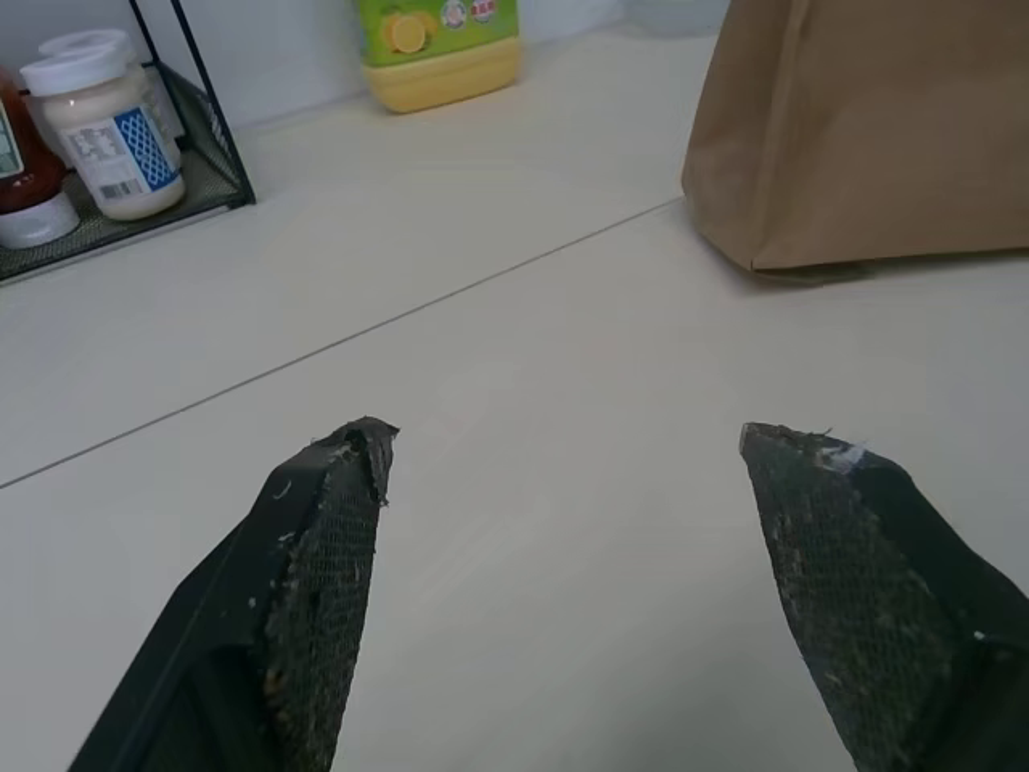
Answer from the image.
**Question:** What's the grasp width for the bottle near [94, 105]?
**Answer:** 5.8 cm

**Question:** For this image, determine the depth of the bag near [862, 124].
**Answer:** 23.9 cm

**Question:** What's the camera's distance to the bottle near [94, 105]?
**Answer:** 39.4 cm

